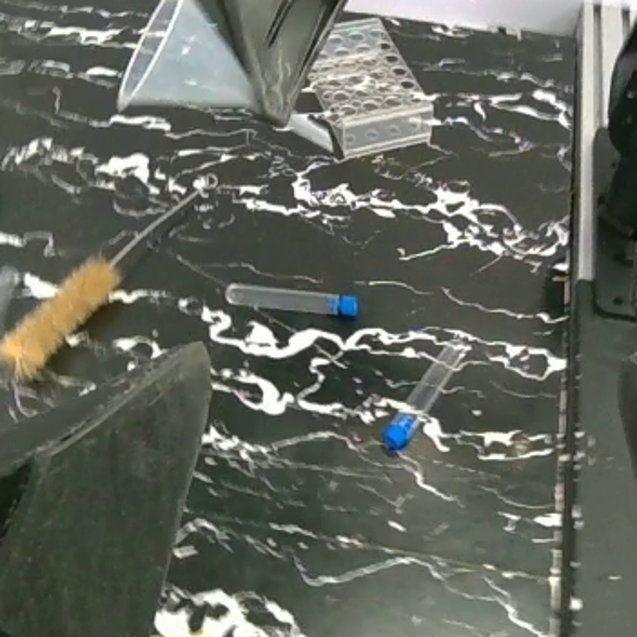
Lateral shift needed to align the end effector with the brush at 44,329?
That's 0.234 metres left.
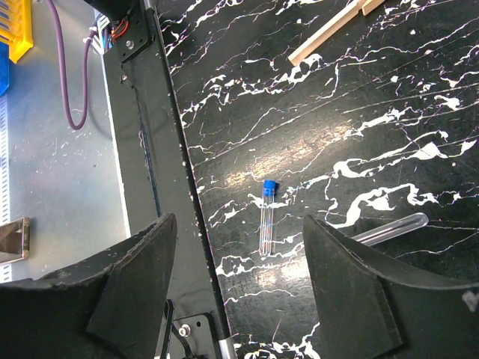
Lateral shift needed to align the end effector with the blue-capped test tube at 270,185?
That's 0.033 metres right.
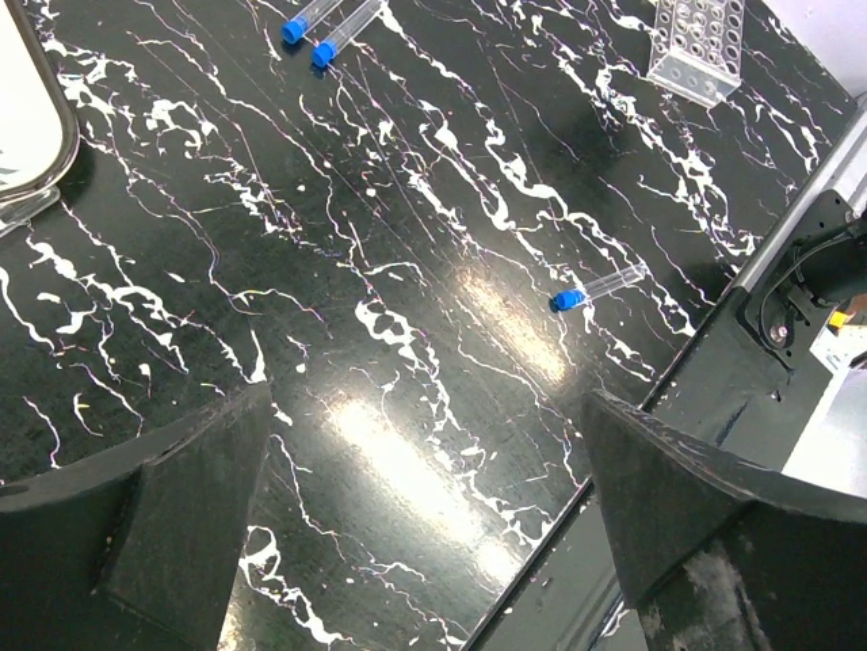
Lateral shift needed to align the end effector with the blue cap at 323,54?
That's 0.082 metres left.
